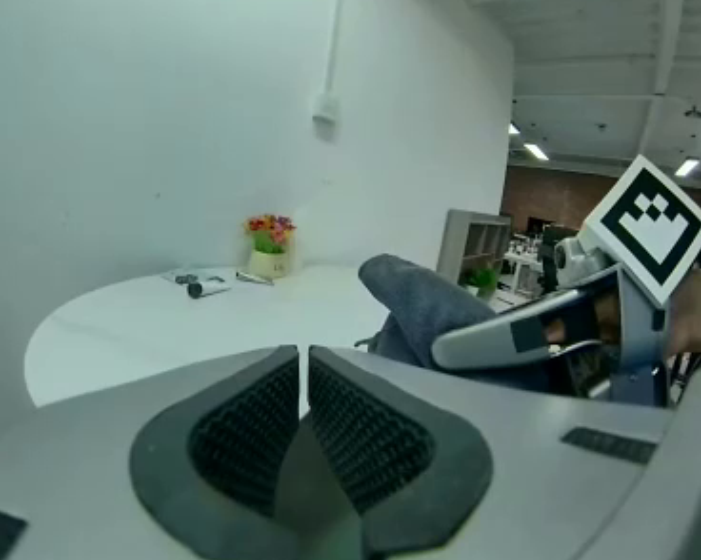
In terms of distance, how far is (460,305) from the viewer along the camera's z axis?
0.712 ft

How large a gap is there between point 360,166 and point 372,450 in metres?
1.143

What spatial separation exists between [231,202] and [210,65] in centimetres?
42.2

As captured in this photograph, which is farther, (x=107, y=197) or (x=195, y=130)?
(x=195, y=130)

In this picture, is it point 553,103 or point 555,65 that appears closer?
point 555,65

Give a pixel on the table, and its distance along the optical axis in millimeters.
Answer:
(202, 322), 561 millimeters

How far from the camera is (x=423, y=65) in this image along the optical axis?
117.1 centimetres

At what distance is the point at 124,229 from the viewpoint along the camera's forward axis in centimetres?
62.4

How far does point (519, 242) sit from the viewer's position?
4063 millimetres

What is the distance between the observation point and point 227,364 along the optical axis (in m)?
0.098

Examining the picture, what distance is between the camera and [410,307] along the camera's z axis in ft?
0.736

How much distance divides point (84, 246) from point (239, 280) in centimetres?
44.0

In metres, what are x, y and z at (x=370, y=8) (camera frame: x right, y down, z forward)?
(0.131, -1.094, 0.857)

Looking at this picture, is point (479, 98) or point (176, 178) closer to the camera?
point (176, 178)

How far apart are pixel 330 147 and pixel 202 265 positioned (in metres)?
0.616

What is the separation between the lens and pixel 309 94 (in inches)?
32.97

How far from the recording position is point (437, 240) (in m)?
1.709

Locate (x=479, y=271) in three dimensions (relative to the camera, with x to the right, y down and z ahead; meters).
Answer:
(0.892, -0.035, 1.994)
